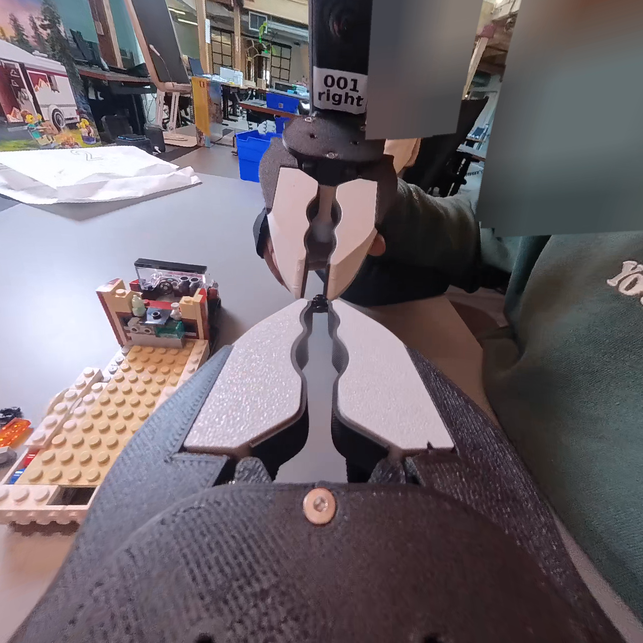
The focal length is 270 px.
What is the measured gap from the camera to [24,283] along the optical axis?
243mm

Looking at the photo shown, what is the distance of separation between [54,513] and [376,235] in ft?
0.679

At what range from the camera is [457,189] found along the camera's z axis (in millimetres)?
3022

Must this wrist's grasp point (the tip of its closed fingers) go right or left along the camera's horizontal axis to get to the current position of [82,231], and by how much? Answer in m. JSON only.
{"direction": "left", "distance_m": 0.291}

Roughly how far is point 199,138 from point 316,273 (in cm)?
96.3

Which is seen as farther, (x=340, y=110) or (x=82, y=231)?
(x=82, y=231)

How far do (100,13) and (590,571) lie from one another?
20.186 ft

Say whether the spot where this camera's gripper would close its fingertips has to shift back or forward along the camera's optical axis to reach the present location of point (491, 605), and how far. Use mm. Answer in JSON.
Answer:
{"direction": "back", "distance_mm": 105}

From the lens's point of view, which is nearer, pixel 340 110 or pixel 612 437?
pixel 612 437

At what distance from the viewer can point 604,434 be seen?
0.487 feet

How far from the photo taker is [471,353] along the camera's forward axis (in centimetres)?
27.5

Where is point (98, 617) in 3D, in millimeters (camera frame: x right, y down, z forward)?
(-31, 42, 38)

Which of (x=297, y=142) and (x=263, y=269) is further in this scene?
(x=263, y=269)

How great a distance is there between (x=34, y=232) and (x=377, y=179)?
388 mm

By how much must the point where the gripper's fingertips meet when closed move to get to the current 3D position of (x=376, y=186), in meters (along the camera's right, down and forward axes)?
(0.037, -0.080, 0.034)

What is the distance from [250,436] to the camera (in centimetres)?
6.6

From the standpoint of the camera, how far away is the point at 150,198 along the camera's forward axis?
17.26 inches

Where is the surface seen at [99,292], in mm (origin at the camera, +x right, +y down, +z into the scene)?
(-140, -18, 170)

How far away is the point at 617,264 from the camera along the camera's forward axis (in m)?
0.167

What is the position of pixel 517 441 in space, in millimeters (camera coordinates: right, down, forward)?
(142, 86, 194)

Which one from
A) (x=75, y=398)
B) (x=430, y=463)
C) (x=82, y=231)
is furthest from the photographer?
(x=82, y=231)

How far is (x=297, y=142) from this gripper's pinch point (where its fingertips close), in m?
0.121

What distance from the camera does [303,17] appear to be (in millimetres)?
4811

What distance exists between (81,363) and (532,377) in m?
0.324

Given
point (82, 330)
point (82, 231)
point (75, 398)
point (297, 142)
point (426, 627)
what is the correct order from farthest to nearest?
point (82, 231)
point (82, 330)
point (297, 142)
point (75, 398)
point (426, 627)

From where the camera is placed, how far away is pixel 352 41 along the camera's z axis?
0.151 metres

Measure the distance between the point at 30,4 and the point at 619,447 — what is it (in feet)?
2.689
